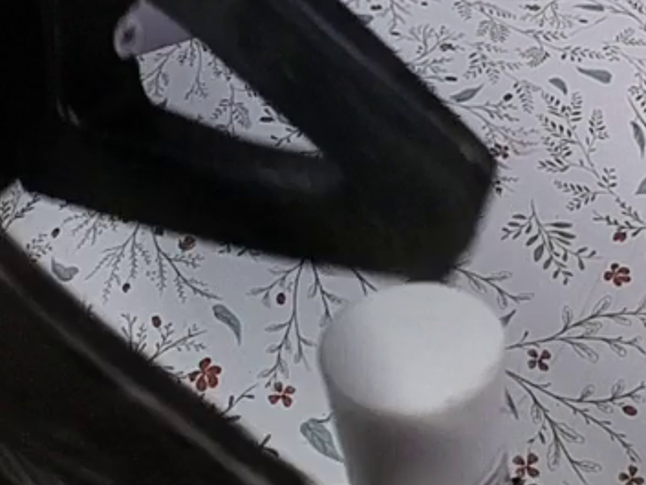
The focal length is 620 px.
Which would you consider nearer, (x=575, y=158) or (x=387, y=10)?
(x=575, y=158)

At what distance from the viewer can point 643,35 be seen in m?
0.504

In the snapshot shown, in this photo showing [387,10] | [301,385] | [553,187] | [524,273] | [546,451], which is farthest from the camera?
[387,10]

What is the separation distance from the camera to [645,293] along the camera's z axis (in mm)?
336

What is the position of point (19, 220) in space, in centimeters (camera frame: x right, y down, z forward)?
(-23.3, -1.3, 44.1)

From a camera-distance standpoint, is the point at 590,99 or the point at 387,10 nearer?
the point at 590,99

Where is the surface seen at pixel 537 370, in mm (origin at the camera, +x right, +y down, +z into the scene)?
(113, 70, 317)

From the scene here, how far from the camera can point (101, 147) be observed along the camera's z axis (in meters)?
0.092

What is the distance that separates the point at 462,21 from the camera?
0.540 meters

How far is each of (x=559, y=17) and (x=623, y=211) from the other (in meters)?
0.251

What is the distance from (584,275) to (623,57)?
0.248m

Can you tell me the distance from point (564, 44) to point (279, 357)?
370 millimetres

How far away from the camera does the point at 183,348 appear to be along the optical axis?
356 millimetres

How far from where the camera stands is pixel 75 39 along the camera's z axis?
8.4cm

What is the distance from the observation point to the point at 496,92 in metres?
0.469

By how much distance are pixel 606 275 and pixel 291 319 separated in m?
0.190

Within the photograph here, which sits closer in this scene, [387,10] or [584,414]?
[584,414]

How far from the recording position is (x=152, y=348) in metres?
0.359

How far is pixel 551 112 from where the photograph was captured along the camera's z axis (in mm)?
448

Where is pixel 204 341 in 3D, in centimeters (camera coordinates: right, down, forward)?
(-7.0, 5.7, 35.7)

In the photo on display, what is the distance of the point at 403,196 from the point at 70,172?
2.56 inches

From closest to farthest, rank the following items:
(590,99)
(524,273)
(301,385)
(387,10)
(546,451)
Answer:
(546,451), (301,385), (524,273), (590,99), (387,10)

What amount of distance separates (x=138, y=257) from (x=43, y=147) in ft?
1.029
